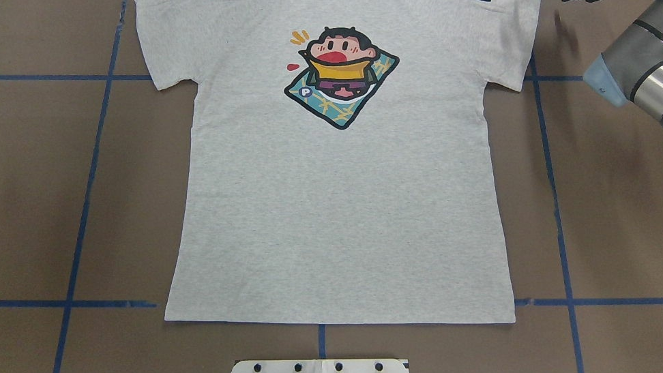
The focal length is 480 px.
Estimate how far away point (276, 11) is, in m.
0.943
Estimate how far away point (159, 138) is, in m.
0.855
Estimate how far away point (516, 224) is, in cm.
80.3
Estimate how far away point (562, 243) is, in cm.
79.3
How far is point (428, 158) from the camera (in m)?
0.843
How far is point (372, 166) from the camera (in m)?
0.835
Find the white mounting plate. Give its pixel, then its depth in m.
(281, 369), 0.708 m
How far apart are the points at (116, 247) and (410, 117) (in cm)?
54.8
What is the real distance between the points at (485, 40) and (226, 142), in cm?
53.0
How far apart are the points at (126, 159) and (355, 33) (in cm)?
48.0
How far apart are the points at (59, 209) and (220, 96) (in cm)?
33.0
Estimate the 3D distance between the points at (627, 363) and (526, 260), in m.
0.204
